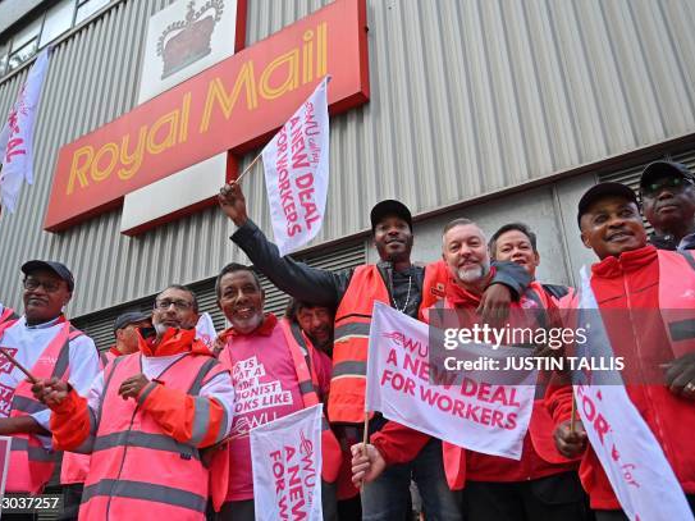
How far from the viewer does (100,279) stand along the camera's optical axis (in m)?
8.13

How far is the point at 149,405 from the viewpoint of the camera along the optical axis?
2.46m

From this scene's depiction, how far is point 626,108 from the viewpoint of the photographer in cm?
443

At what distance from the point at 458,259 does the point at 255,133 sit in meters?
4.79

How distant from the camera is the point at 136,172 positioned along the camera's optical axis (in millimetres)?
8055

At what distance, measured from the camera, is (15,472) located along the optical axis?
2984mm

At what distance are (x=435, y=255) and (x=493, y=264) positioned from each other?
8.13ft

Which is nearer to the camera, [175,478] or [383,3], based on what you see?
[175,478]

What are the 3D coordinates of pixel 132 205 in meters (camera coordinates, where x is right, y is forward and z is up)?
(-3.15, 7.89, 0.81)

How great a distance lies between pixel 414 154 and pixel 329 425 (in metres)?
3.53

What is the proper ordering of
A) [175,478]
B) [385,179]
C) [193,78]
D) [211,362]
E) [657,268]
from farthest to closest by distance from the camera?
[193,78], [385,179], [211,362], [175,478], [657,268]

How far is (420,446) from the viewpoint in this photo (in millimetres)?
2388

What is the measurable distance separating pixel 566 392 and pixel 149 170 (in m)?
7.13

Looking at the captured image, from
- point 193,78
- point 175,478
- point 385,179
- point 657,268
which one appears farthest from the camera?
point 193,78

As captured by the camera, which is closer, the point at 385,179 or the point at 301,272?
the point at 301,272

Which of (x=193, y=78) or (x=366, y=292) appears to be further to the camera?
(x=193, y=78)

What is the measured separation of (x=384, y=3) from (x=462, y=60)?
5.08 ft

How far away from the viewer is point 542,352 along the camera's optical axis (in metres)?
2.14

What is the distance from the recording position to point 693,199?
2562mm

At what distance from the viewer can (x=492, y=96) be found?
17.1 feet

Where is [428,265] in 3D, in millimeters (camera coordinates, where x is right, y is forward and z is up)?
(448, 2954, -28)

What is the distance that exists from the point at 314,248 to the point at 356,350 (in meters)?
3.43

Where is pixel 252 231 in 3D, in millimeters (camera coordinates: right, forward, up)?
(-525, 2974, 163)
